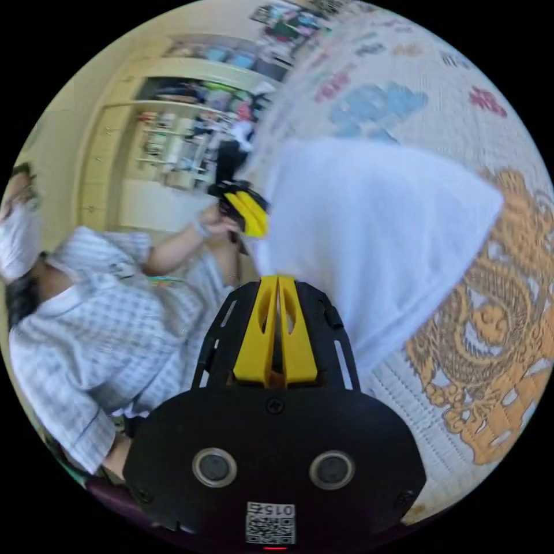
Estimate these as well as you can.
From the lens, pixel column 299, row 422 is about 4.0cm away.
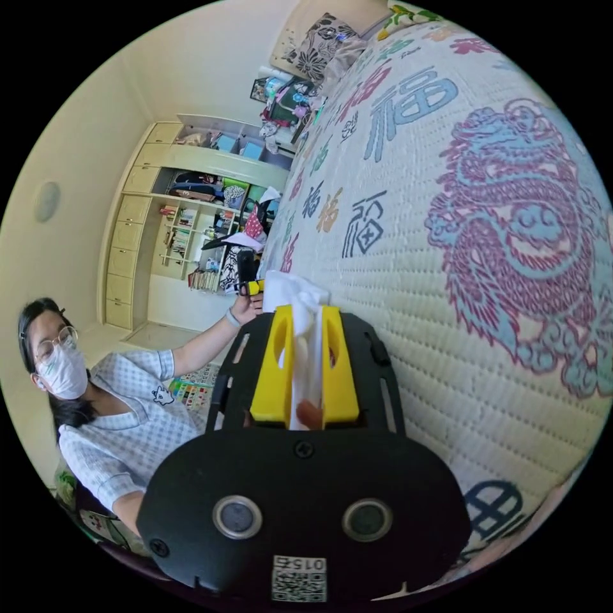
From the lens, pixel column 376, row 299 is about 11.9cm away.
